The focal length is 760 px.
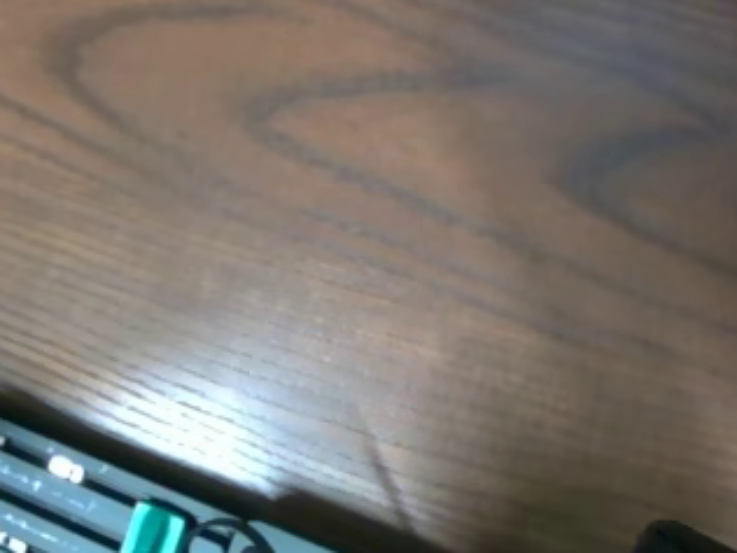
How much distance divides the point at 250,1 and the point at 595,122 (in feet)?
0.511

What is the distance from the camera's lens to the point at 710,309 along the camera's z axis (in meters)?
0.314

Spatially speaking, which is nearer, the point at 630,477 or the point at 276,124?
the point at 630,477

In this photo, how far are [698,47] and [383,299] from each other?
0.159 meters

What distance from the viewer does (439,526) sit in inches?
12.31

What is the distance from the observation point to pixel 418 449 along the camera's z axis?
0.316 meters

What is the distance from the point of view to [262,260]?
326 millimetres

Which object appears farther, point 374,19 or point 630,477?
point 374,19

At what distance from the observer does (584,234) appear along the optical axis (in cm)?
31.9

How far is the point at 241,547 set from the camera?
0.960 feet

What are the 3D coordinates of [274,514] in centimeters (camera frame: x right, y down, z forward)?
(-4.1, 10.1, 31.7)

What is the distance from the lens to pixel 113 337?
1.075 ft

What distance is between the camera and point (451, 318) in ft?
1.048

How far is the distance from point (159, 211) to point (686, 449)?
0.778ft

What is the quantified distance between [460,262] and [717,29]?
0.442 feet

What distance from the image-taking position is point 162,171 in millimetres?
332

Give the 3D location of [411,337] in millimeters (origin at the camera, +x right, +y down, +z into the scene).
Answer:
(17, 25, 320)

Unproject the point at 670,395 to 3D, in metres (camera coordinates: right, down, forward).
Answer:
(0.116, 0.047, 0.312)

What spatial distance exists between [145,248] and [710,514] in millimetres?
253

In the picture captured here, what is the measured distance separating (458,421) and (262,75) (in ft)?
0.558
